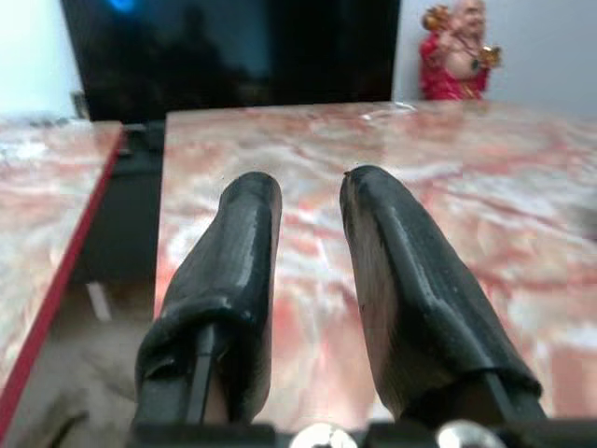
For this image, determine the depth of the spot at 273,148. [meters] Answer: 0.581 meters
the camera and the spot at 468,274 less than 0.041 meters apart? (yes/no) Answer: No
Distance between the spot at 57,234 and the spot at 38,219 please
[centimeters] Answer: 5.0 centimeters
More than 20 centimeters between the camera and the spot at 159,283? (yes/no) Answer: Yes
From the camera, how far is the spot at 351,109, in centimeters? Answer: 86.9 centimeters
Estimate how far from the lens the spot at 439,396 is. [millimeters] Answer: 71 millimeters
